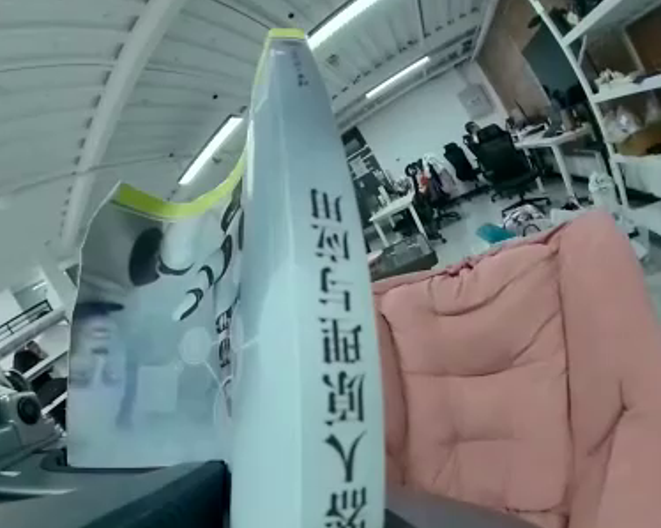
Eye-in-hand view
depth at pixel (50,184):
174 centimeters.
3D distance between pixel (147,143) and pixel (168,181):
118 centimeters.
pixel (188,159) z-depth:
352 centimeters.
